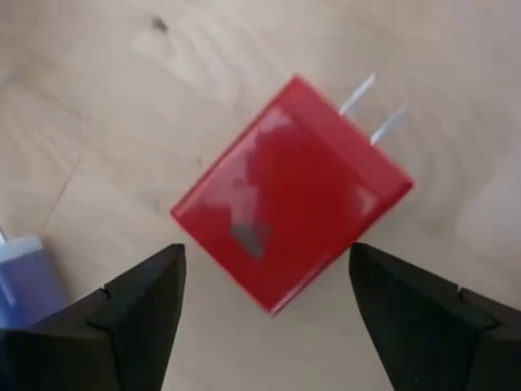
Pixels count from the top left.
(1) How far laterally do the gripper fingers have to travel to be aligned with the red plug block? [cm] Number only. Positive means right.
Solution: 0.8
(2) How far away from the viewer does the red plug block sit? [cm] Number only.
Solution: 9.5
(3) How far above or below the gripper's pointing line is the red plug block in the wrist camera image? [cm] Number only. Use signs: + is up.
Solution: 2.6
